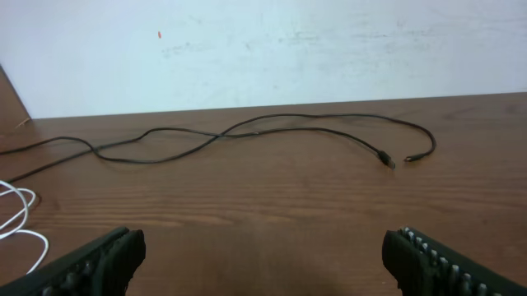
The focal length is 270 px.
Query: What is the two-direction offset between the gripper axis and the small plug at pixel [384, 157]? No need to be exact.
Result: right: 179 mm / down: 116 mm
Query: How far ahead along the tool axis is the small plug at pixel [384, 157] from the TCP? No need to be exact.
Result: 283 mm
